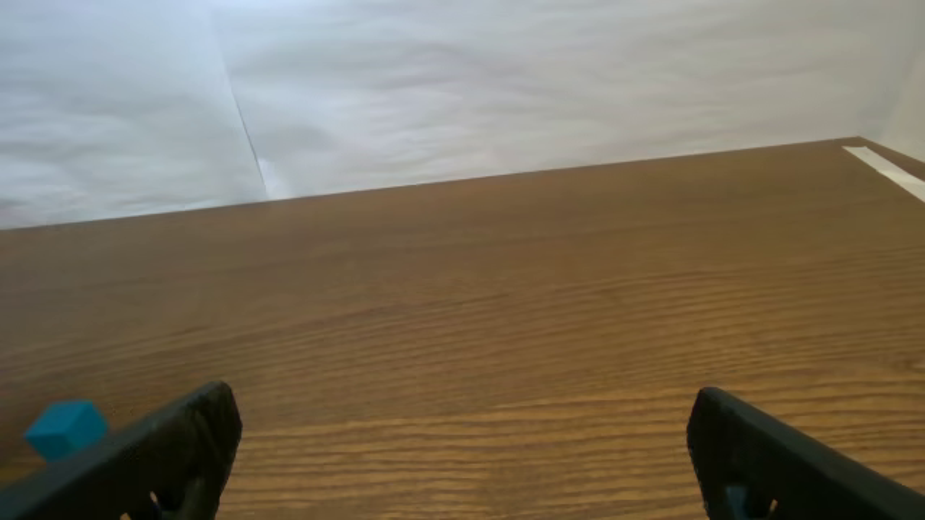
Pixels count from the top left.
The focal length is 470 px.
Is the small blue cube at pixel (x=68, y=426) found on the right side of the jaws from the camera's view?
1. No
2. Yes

1.

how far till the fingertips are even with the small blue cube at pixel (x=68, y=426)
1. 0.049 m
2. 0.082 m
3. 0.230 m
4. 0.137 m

4.

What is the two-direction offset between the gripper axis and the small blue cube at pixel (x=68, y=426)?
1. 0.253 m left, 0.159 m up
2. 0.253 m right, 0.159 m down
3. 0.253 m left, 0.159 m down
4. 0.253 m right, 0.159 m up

3.

